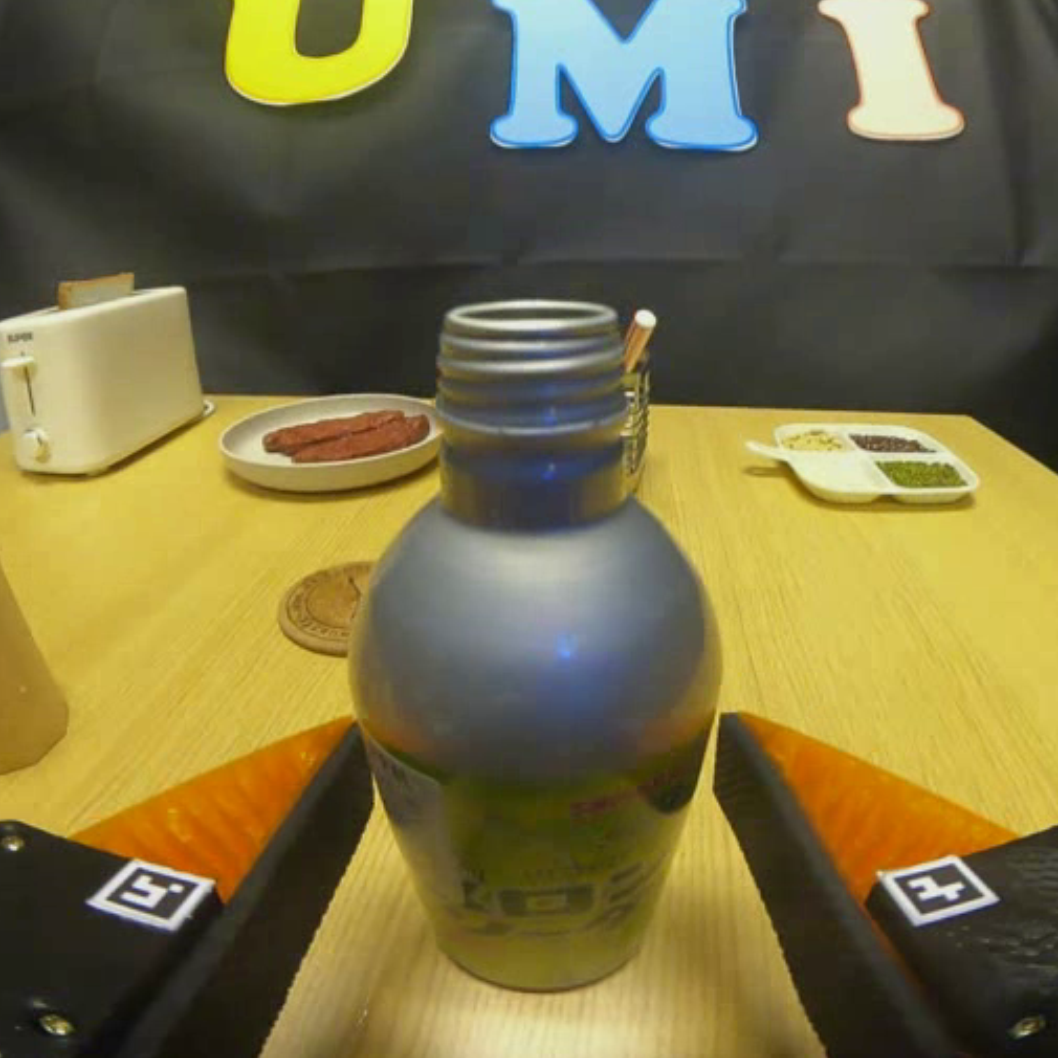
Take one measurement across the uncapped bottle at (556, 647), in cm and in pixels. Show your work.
True span ~ 5.6 cm
Opposite edges: (350, 647), (717, 647)
Span in pixels = 717 - 350 = 367 px
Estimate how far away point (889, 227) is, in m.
0.67
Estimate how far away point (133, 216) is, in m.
0.81
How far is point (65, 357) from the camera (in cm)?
47.1
